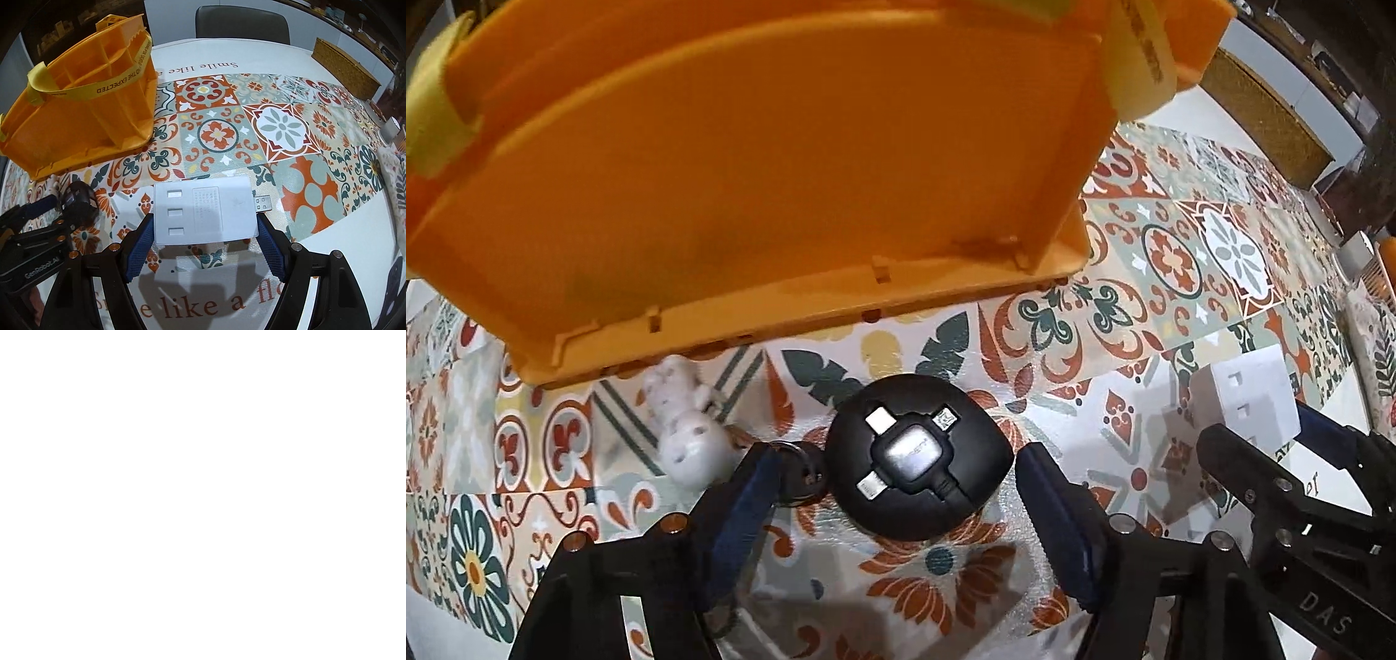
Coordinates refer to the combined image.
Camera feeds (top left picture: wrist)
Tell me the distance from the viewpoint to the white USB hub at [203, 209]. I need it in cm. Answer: 10.9
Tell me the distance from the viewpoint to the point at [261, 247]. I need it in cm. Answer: 9.7
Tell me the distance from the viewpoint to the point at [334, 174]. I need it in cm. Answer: 15.7
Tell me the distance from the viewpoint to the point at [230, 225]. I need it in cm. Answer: 10.5
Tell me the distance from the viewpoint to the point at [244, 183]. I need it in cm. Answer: 11.6
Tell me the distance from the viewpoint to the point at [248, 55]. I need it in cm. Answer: 30.1
